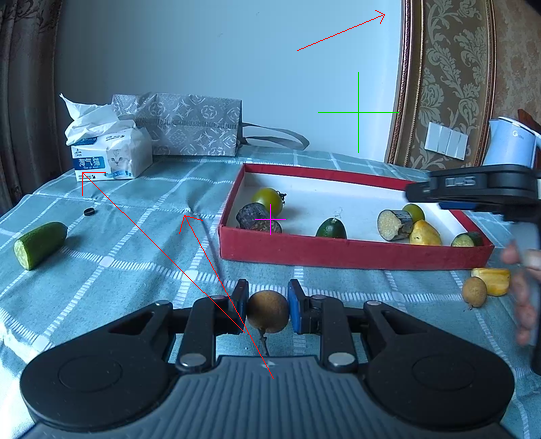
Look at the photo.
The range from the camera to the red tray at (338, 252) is 21.0 centimetres.
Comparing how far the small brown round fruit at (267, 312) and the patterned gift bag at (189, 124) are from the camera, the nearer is the small brown round fruit.
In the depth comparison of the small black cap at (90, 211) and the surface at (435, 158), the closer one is the small black cap at (90, 211).
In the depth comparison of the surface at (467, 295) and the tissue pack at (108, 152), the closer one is the surface at (467, 295).
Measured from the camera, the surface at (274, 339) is 15.6 centimetres away.
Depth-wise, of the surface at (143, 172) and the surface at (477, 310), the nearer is the surface at (477, 310).
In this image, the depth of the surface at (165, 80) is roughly 67.1 centimetres.
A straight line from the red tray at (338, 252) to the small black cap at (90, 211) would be 29.8 centimetres long.
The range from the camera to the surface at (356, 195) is 37.2 centimetres.
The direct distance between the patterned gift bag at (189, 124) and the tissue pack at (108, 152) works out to 18.2 centimetres.
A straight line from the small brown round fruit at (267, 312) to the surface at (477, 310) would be 21.6 centimetres long.
